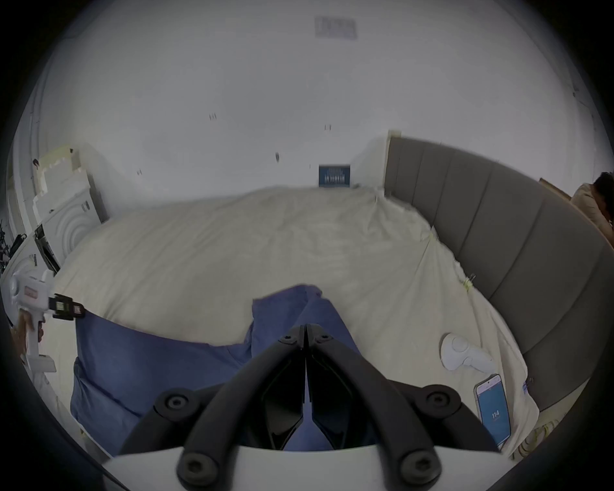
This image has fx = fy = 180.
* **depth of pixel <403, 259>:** 0.420 metres
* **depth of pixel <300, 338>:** 0.087 metres
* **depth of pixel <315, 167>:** 0.952 metres
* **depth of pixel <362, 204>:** 0.705 metres
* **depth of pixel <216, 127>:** 0.781 metres
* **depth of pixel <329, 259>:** 0.448 metres
